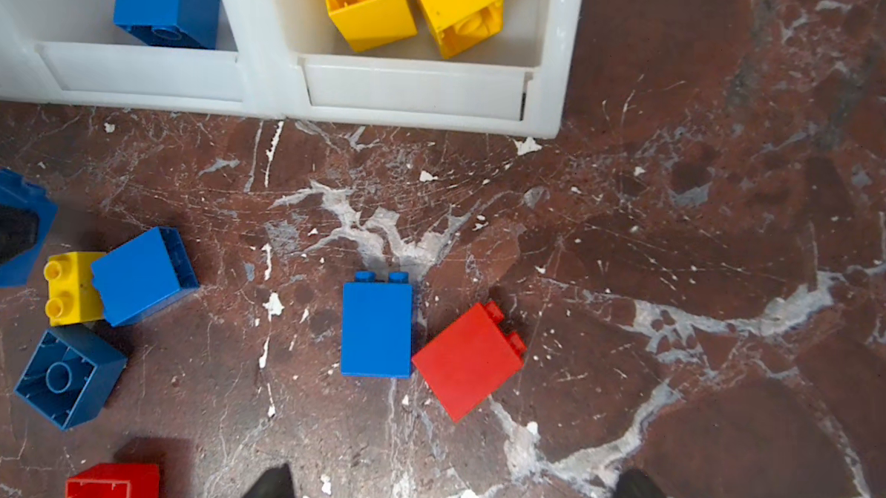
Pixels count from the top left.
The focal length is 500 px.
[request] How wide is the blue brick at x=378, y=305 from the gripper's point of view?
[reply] 1.2 inches
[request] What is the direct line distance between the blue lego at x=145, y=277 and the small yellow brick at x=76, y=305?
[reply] 1.4 inches
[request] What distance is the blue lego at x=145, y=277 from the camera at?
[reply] 9.4 inches
